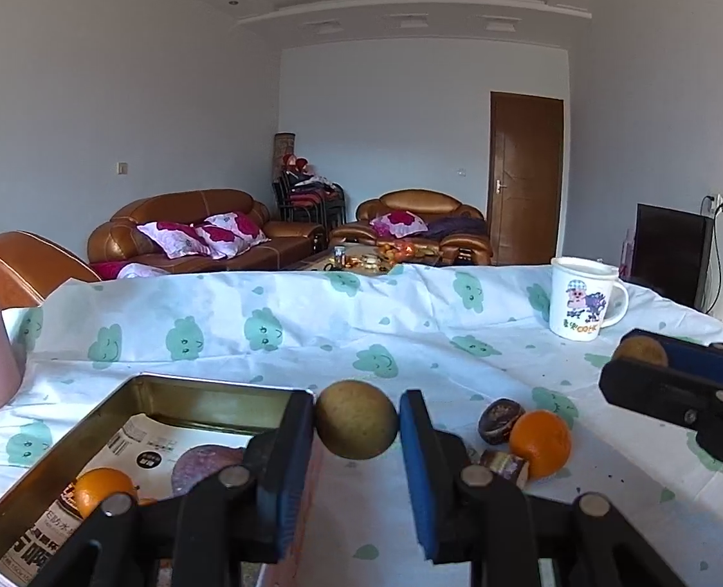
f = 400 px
1. Of point 80,157 and point 196,194, which one is farther from the camera?
Point 196,194
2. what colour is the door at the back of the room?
brown
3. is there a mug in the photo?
yes, there's a mug on the right side of the table.
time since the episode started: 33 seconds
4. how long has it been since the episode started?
33 seconds
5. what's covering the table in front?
it's covered with a white cloth that has a green cartoon pattern.
6. Tell me the distance between the tin located at 211,394 and the round brown-green fruit located at 356,421.
About 0.19 metres
